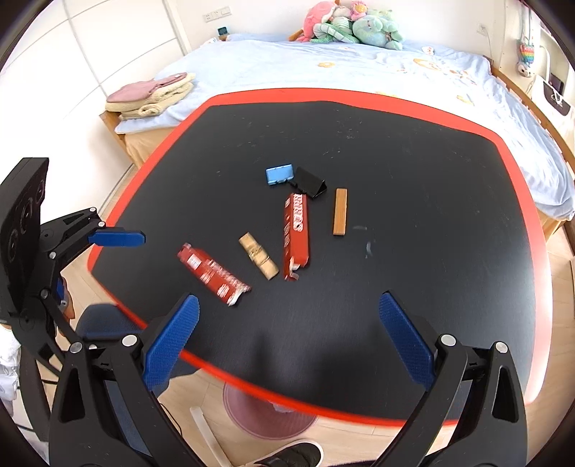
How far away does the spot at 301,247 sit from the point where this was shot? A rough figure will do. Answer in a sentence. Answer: In this image, the depth of the spot at 301,247 is roughly 8 inches.
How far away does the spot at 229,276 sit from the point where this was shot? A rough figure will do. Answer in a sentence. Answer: In this image, the depth of the spot at 229,276 is roughly 8 inches.
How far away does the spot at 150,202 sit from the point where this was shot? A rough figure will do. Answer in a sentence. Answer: In this image, the depth of the spot at 150,202 is roughly 12 inches.
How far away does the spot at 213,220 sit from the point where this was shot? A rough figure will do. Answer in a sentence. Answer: In this image, the depth of the spot at 213,220 is roughly 10 inches.
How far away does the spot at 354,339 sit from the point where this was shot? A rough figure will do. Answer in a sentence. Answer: In this image, the depth of the spot at 354,339 is roughly 7 inches.
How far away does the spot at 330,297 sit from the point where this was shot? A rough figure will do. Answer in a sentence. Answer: In this image, the depth of the spot at 330,297 is roughly 8 inches.
